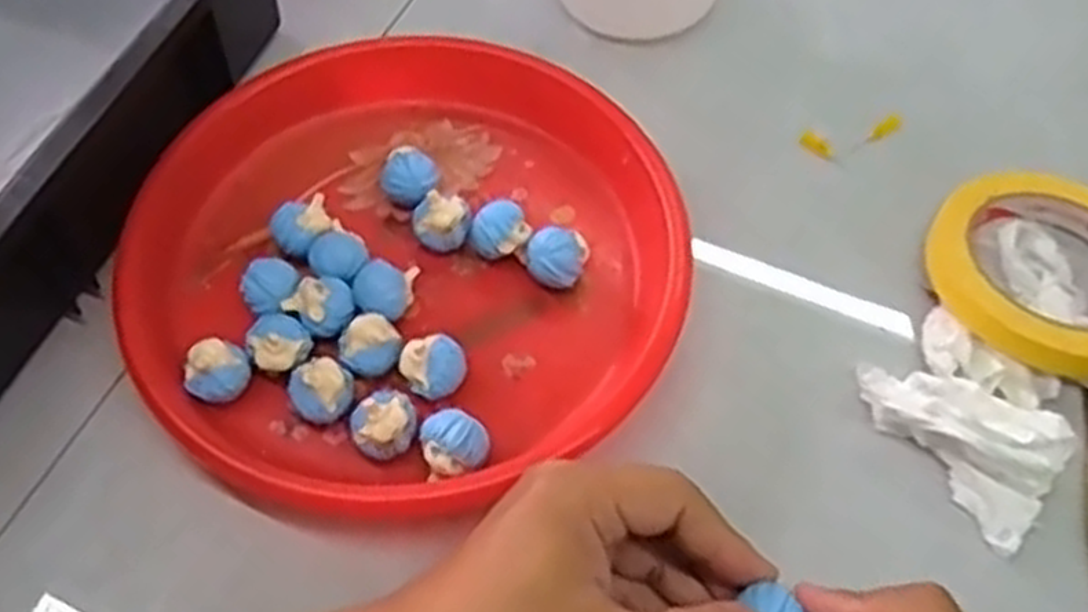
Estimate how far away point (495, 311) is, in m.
0.485
